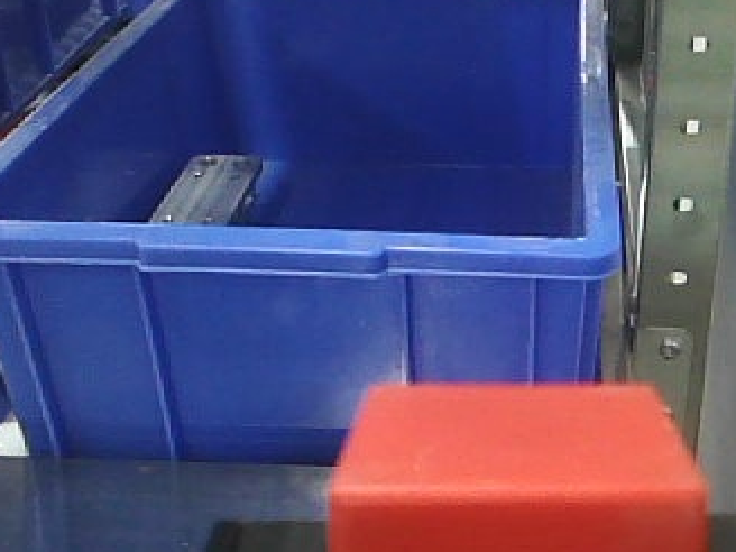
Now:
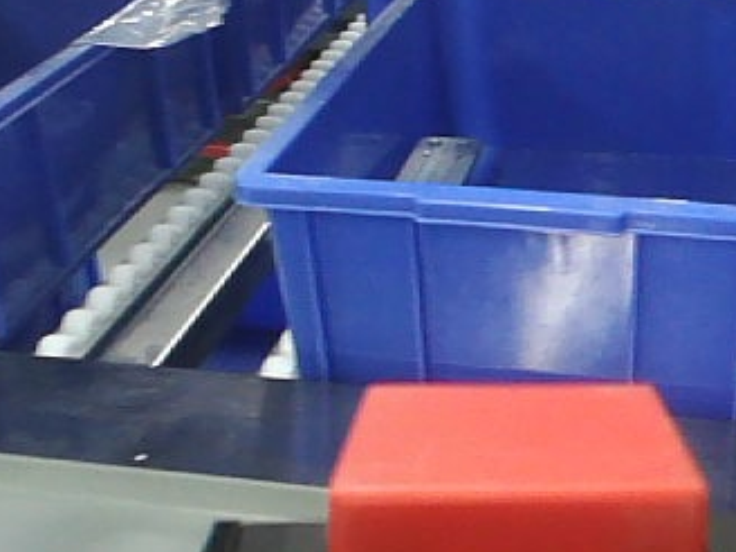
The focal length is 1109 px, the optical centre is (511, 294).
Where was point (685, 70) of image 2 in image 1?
[485, 74]
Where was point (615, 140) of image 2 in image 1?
[417, 150]
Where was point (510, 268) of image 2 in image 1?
[258, 318]
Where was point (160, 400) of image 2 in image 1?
out of view
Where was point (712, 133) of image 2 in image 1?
[518, 140]
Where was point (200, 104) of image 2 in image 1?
out of view
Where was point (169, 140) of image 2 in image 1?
out of view
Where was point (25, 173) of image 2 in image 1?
out of view
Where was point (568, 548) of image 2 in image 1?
moved
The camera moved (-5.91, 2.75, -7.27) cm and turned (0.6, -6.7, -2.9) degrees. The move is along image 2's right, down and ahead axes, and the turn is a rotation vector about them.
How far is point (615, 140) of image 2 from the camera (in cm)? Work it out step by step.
In image 1: (417, 150)
Lens distortion: small
Corrected for the turn = (417, 150) rotated by (-0.6, 6.7, 2.9) degrees = (554, 161)
Shift in x = 554 - 615 = -61 px
Pixels from centre = 554 - 511 = 43 px
Depth = (focal length · move right - pixels from centre · move ahead) / shift = (1109 · (-5.91) - 43 · (-7.27)) / (-61) = (-6554.19 - (-312.61)) / (-61) = -6241.58 / (-61) = 102.3 cm
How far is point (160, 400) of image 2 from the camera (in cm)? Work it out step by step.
In image 1: out of view, so can't triangulate
Estimated depth ≈ 67.7 cm
